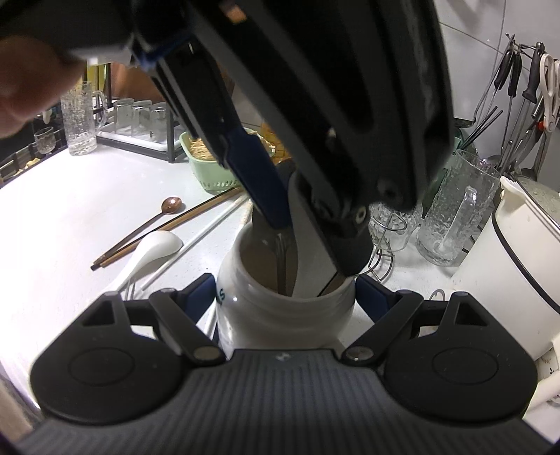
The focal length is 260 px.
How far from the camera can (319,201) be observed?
0.075 meters

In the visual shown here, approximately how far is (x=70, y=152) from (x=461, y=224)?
0.733m

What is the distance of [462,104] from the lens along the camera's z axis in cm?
35.9

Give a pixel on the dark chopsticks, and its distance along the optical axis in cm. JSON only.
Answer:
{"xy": [183, 218], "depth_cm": 32.2}

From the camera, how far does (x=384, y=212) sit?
290 mm

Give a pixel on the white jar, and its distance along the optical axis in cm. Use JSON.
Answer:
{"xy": [280, 315], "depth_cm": 10.2}

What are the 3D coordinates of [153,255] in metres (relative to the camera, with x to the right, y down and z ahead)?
(-0.142, 0.043, 0.255)

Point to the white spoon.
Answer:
[311,266]

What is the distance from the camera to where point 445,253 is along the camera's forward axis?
292mm

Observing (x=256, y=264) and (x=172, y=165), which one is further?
(x=172, y=165)

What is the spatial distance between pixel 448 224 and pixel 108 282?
0.413 m

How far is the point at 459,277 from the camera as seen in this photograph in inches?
9.22

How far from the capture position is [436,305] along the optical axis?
0.267ft

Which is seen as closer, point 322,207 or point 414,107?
point 414,107

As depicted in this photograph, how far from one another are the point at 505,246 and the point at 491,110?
0.306 m

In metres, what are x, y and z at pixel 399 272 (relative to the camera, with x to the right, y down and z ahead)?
(0.151, 0.073, 0.308)

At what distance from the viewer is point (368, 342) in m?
0.060

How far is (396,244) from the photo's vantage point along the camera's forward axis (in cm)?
30.5

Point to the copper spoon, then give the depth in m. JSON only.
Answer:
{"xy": [172, 203], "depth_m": 0.332}

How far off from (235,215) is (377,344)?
1.017ft

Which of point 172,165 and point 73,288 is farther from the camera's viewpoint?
point 172,165
